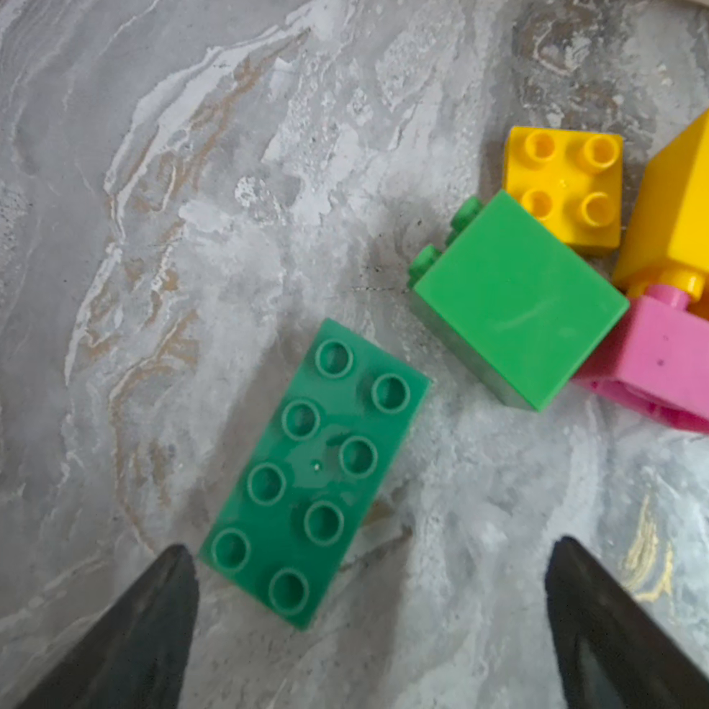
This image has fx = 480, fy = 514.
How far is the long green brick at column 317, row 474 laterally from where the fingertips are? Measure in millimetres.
left: 12 mm
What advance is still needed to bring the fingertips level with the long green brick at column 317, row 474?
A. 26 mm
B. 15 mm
A
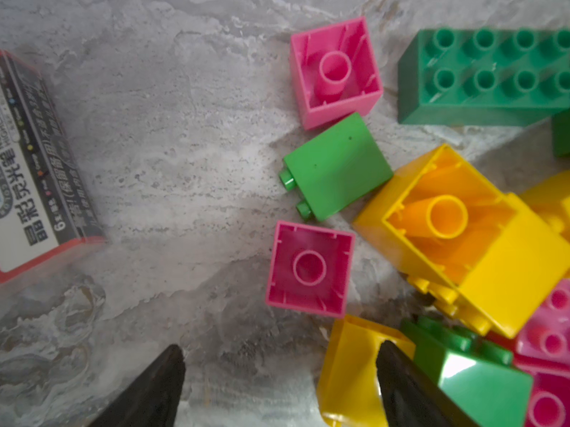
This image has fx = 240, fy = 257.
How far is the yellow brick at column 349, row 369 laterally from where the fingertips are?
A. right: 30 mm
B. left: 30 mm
A
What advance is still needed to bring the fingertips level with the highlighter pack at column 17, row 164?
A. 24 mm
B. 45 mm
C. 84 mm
B
